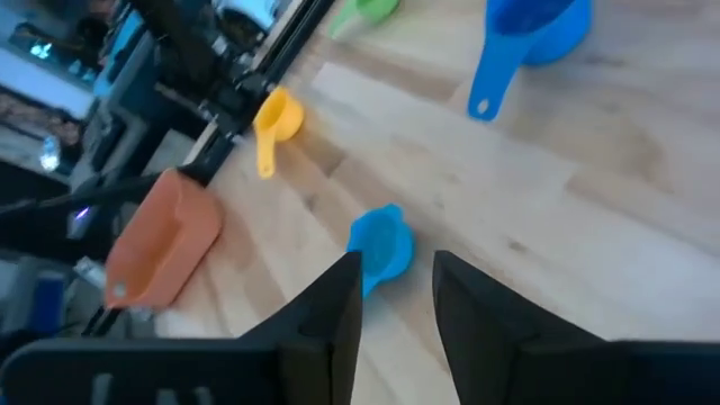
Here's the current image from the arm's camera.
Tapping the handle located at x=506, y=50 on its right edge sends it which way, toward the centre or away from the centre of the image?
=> Toward the centre
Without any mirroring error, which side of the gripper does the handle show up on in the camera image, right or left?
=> Right
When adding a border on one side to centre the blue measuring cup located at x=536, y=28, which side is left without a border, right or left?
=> Left
